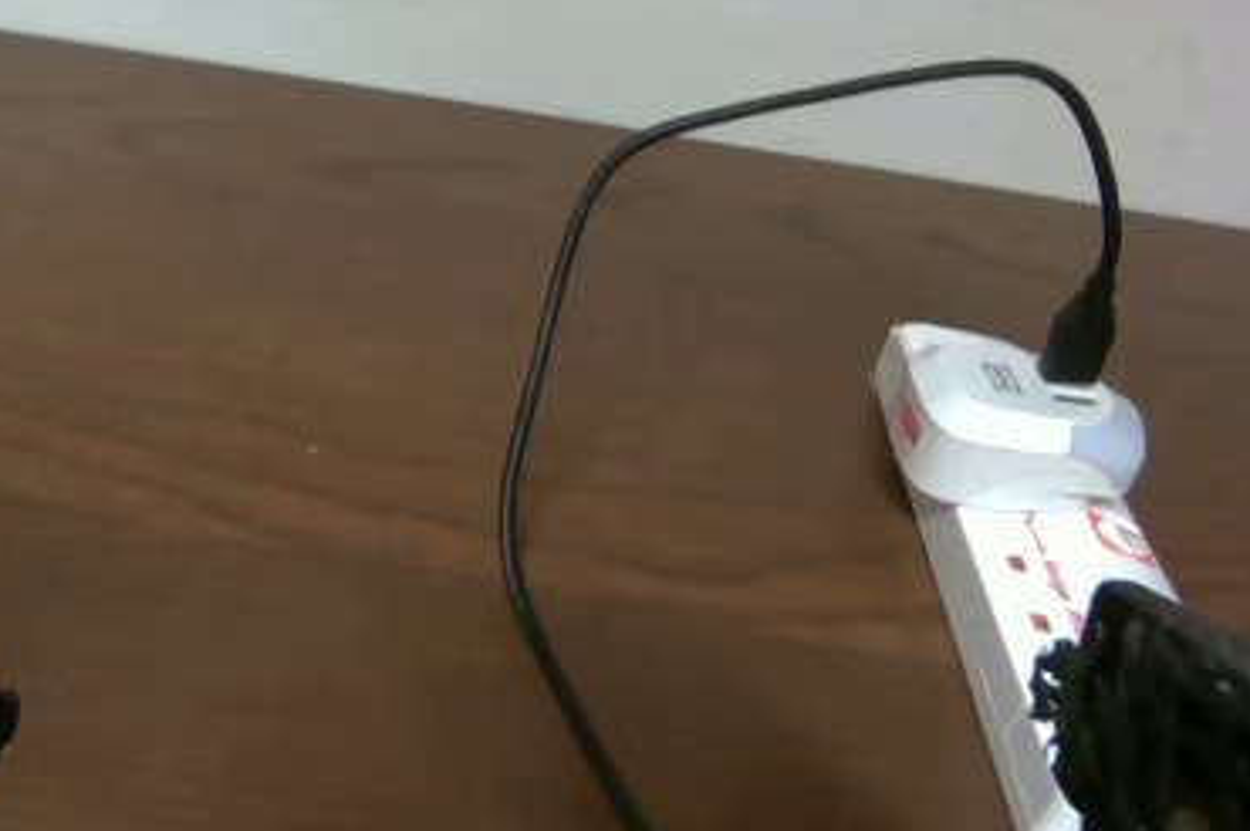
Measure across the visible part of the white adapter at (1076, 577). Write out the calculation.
Real size ≈ 5.8 cm
Edges: (950, 617), (1150, 554)
Apparent size = √((1150 - 950)² + (617 - 554)²) = 210 px
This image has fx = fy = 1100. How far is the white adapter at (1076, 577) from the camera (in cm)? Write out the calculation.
Depth = focal length · real size / apparent size = 1100 · 5.8 / 210 = 30.4 cm
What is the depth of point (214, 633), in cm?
29.1
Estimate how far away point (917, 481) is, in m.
0.348
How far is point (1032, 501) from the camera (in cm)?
33.0
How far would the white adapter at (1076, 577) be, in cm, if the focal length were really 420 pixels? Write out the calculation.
Depth = focal length · real size / apparent size = 420 · 5.8 / 210 = 11.6 cm
